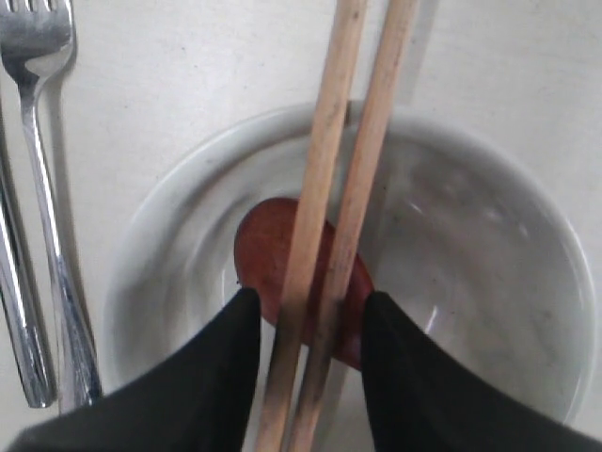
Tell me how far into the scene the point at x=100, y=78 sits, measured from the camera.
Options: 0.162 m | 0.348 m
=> 0.162 m
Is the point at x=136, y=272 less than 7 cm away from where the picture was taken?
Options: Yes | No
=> No
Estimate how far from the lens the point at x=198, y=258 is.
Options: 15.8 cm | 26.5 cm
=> 15.8 cm
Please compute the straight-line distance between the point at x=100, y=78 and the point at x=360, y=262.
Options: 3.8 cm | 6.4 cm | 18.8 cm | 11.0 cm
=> 11.0 cm
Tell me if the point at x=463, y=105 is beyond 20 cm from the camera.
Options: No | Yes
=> No
